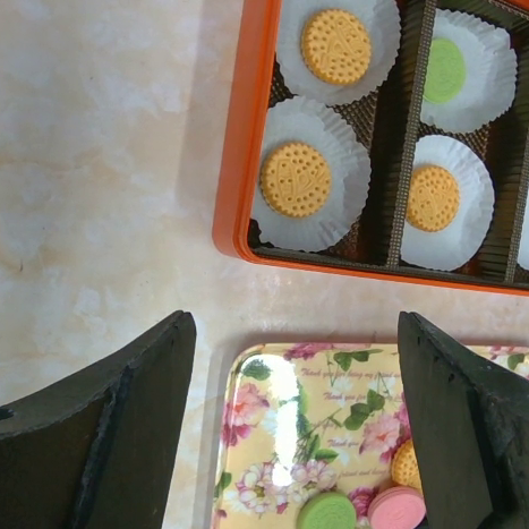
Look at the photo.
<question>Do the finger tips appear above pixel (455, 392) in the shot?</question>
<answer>Yep.</answer>
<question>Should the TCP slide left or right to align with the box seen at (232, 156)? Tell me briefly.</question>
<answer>From what I can see, left.</answer>
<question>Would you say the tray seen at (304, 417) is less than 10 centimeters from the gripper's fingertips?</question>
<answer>Nope</answer>
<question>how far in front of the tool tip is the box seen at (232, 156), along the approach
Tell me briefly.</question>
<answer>Approx. 15.2 centimeters.</answer>
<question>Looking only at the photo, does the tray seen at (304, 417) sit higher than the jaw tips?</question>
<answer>Nope.</answer>
